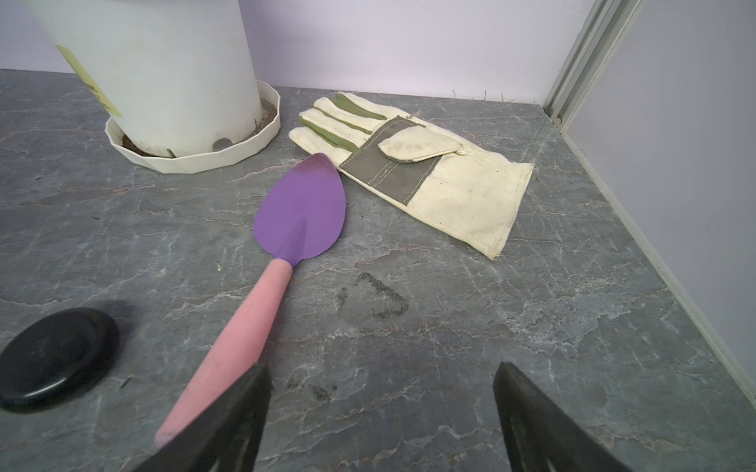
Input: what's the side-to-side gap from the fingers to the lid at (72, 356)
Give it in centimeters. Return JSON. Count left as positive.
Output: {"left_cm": 16.0}
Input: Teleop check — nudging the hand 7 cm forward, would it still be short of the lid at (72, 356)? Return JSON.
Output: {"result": false}
